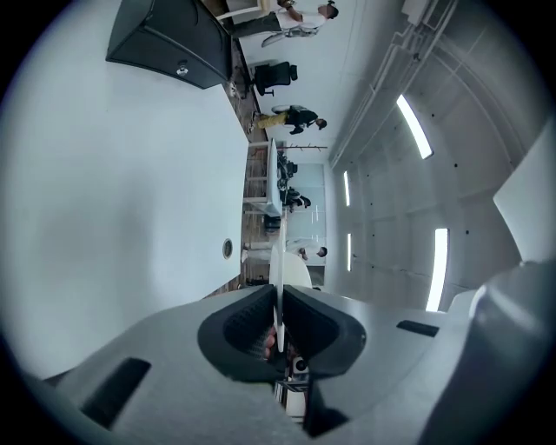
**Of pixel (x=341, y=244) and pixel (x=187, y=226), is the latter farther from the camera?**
No

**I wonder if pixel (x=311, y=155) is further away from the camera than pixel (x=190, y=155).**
Yes

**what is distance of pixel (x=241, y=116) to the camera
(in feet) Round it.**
7

